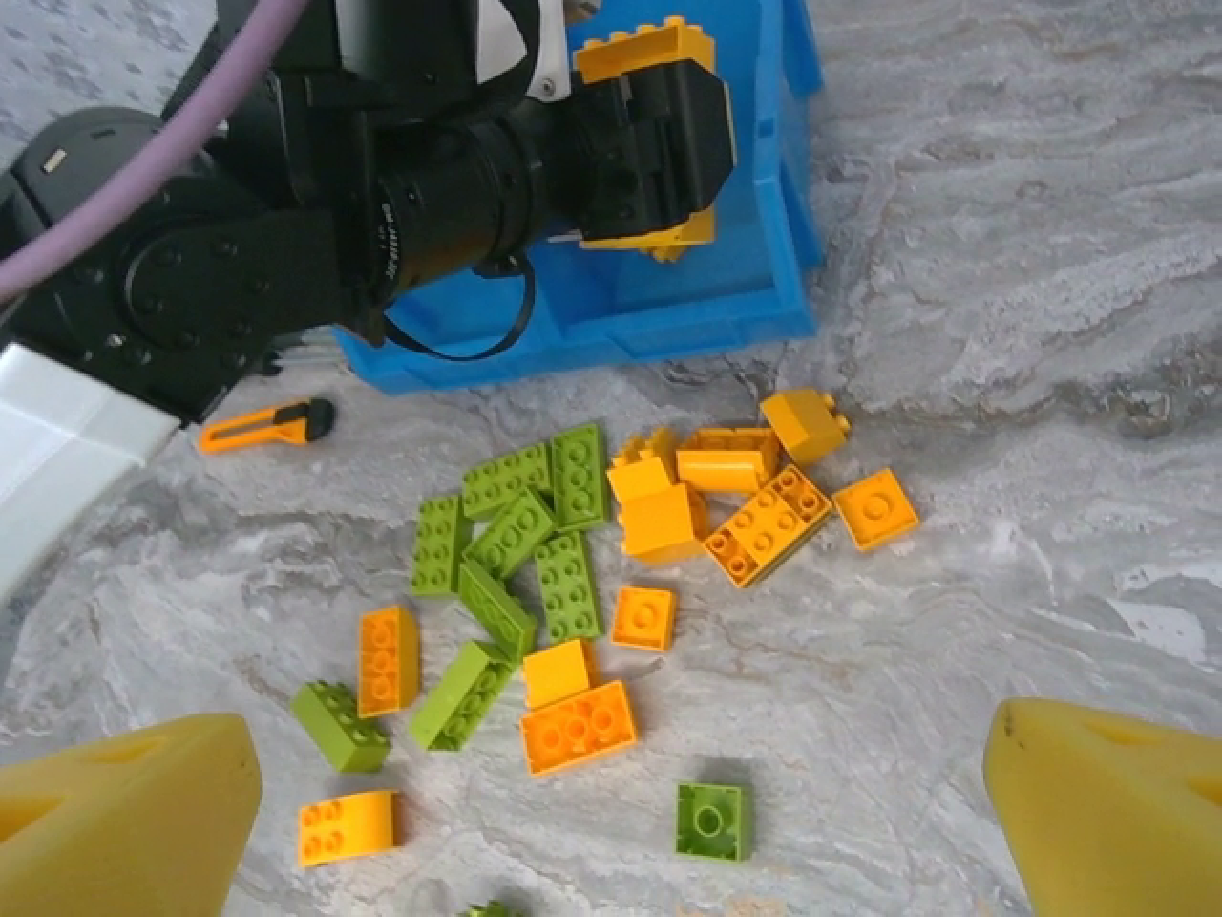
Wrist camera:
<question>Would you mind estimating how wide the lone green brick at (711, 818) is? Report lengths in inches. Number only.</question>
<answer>1.4</answer>
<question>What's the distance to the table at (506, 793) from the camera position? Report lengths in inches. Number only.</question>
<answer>16.4</answer>
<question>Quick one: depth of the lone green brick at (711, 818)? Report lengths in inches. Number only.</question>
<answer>13.8</answer>
